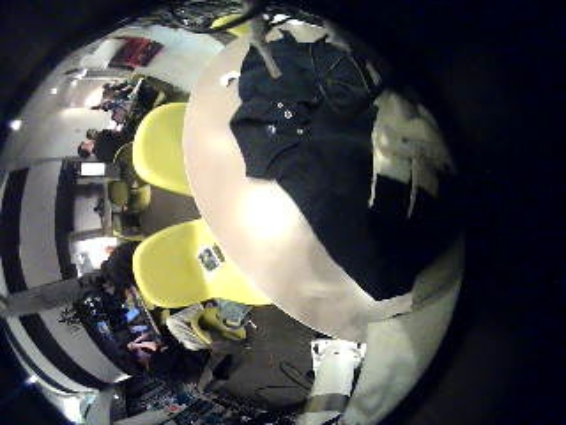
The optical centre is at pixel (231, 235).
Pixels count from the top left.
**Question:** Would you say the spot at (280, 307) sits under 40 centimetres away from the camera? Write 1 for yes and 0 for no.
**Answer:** 1

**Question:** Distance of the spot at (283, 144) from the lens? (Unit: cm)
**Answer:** 15.9 centimetres

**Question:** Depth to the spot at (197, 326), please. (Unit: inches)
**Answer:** 41.2 inches

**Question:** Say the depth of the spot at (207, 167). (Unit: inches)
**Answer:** 10.3 inches

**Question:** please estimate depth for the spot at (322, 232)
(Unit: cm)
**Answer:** 15.1 centimetres

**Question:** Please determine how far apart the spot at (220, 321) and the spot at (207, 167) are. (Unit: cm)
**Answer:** 148.5 centimetres

